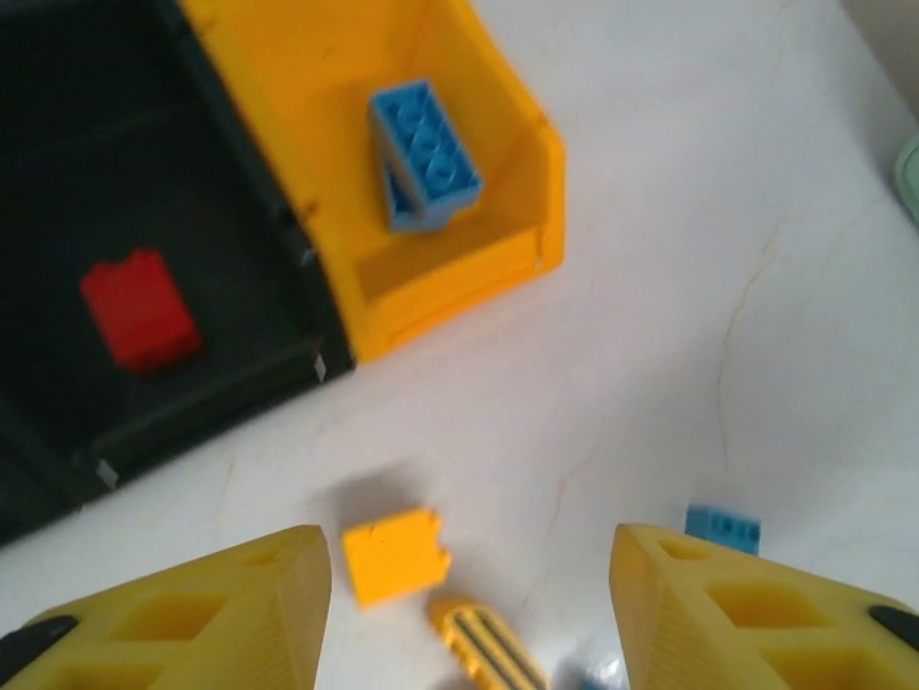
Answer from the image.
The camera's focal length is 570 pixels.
> Counting everything to the gripper's left as seen by the camera, is the red lego at (141, 316) one of the things counted?
yes
> A tight bounding box around the blue lego at (733, 531) must grow to also include the red lego at (141, 316). Which side edge has to be pushed outward, the left or right one?
left
